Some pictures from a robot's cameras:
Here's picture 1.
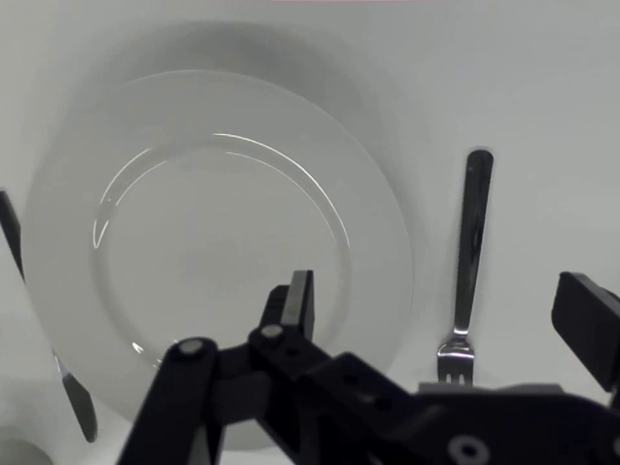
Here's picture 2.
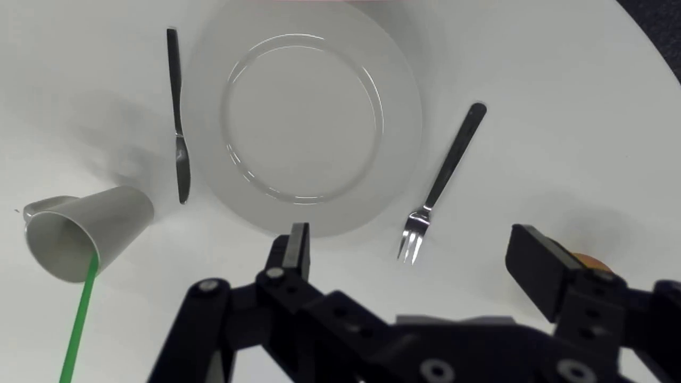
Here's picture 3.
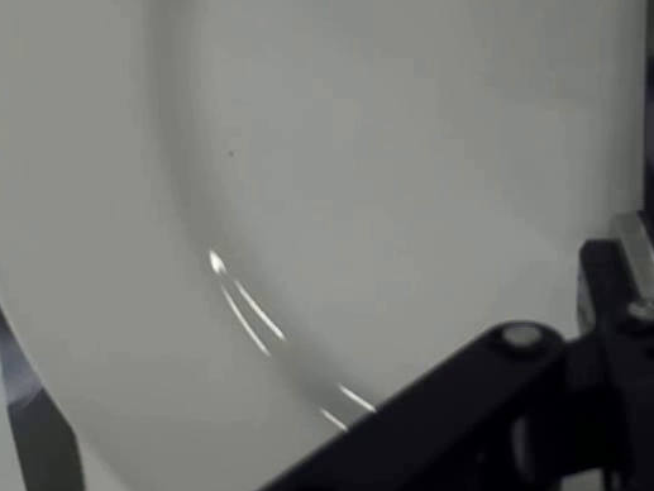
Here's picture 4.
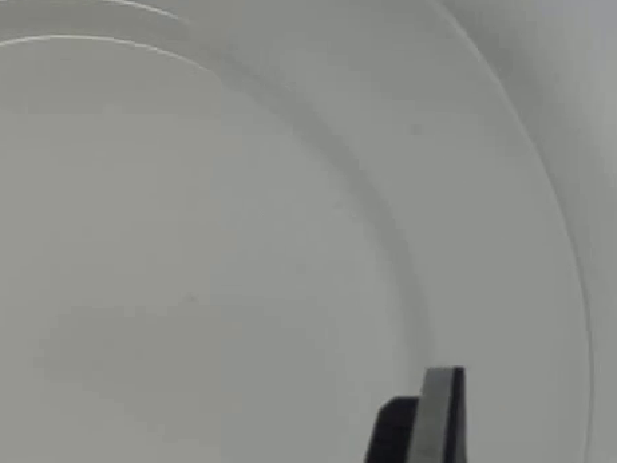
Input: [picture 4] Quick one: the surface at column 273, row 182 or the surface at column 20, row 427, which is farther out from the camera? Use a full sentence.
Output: Of the surface at column 20, row 427 and the surface at column 273, row 182, the more distant from the viewpoint is the surface at column 20, row 427.
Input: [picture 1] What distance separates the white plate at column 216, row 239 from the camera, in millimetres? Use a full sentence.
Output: From where the picture was taken, the white plate at column 216, row 239 is about 304 mm away.
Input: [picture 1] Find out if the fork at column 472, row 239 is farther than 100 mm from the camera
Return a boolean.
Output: True
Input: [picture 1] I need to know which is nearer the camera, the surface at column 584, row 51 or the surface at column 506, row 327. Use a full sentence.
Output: The surface at column 584, row 51 and the surface at column 506, row 327 differ in depth, and the closer of them is the surface at column 584, row 51.
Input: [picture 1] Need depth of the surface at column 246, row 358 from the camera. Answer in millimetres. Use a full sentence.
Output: The surface at column 246, row 358 is at a depth of 115 mm.
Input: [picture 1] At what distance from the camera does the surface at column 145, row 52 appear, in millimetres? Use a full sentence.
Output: The surface at column 145, row 52 appears at a camera distance of 288 mm.
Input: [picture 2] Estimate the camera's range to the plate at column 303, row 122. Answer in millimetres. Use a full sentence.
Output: The plate at column 303, row 122 lies at roughly 393 mm from the camera.
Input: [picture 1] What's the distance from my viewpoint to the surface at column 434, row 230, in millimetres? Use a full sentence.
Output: The z-distance from the camera to the surface at column 434, row 230 is 282 mm.
